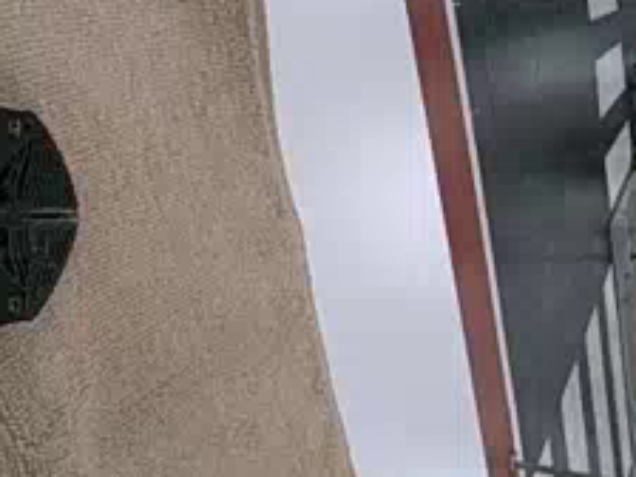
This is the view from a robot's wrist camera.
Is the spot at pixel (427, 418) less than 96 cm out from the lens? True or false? true
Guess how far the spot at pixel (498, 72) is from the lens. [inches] Roughly 137.0 in from the viewpoint.
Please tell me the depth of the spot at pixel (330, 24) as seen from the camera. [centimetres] Looks like 37.9 cm.
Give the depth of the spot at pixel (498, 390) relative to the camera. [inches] I'd estimate 130.5 in.
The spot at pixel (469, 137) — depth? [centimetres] About 307.0 cm from the camera.
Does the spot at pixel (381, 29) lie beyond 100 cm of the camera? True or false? false
